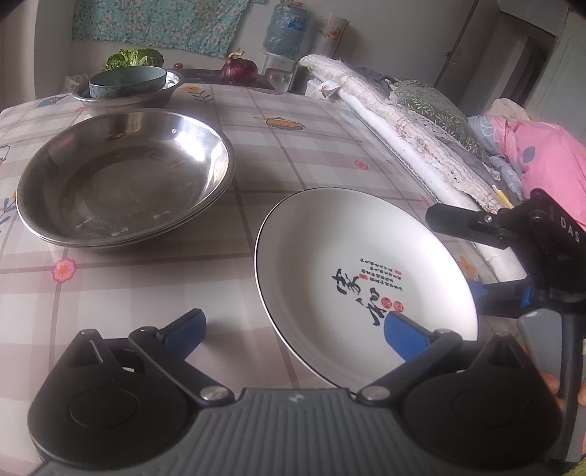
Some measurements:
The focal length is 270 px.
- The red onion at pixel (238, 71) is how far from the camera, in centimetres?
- About 55.3 centimetres.
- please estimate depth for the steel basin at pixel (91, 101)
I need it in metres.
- Estimated at 0.219 metres.
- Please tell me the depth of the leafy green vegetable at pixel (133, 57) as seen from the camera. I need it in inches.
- The leafy green vegetable at pixel (133, 57) sits about 17.4 inches away.
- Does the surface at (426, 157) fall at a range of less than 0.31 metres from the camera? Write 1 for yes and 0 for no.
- 0
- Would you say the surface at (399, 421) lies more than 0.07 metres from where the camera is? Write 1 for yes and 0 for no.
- 0
